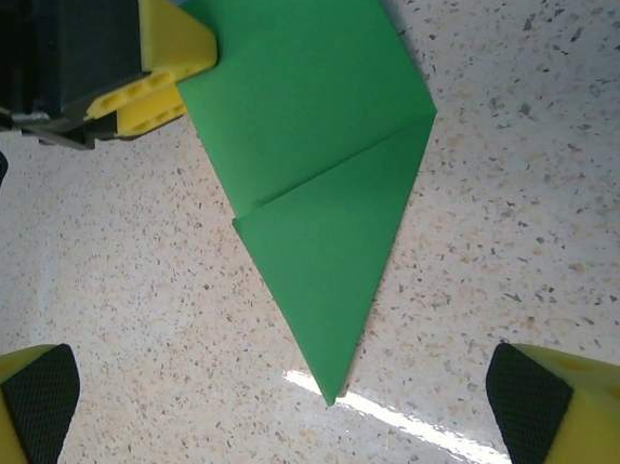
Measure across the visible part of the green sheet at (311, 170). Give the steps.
True span ≈ 9.6 cm
Edge pixels: (235, 211), (433, 107)
Span in pixels = √((433 − 235)² + (211 − 107)²) = 224 px
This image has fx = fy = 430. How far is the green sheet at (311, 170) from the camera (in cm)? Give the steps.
Distance from the camera = focal length × true span ÷ span in pixels = 430 × 9.6 ÷ 224 = 18.4 cm
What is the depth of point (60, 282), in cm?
35.4
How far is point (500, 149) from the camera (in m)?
0.16
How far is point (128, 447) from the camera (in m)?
0.29
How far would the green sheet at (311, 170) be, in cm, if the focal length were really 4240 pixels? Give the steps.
Distance from the camera = focal length × true span ÷ span in pixels = 4240 × 9.6 ÷ 224 = 181.7 cm
